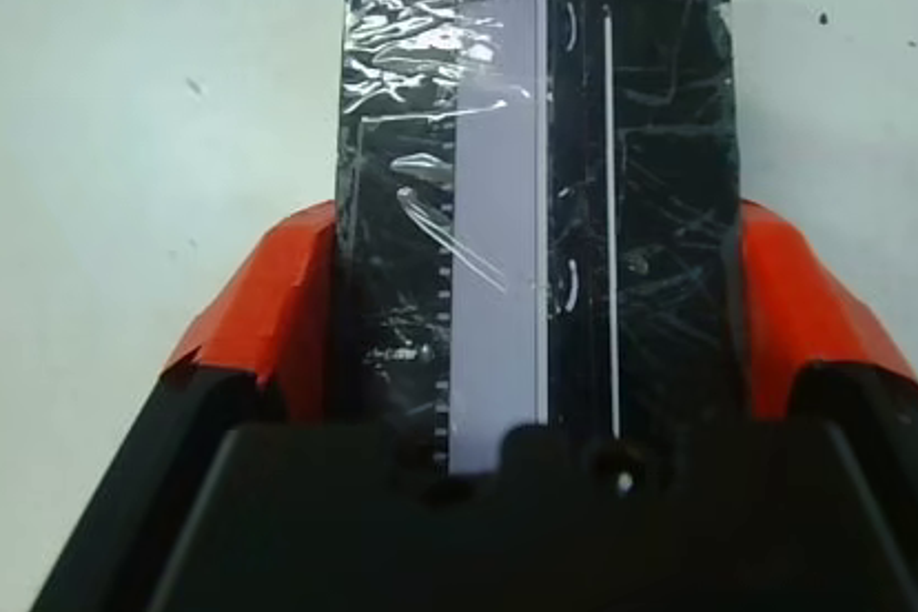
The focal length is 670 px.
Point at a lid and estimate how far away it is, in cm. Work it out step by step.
Location: (537, 176)
Edges: (337, 182), (736, 177)
Span in the image = √((736 − 337)² + (182 − 177)²) = 399 px
Real span ≈ 6.2 cm
Distance from the camera = focal length × real span ÷ span in the image = 670 × 6.2 ÷ 399 = 10.4 cm
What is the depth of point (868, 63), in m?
0.145
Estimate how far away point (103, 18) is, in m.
0.148
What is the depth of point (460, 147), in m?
0.105
